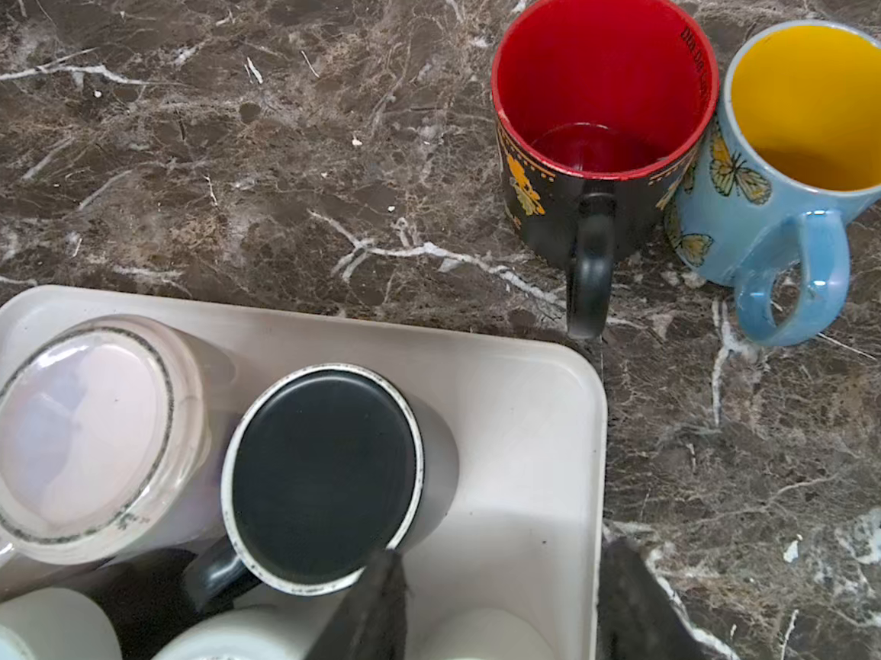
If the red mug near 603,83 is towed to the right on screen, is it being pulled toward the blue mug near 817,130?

yes

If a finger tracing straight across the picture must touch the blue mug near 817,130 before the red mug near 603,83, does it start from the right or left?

right

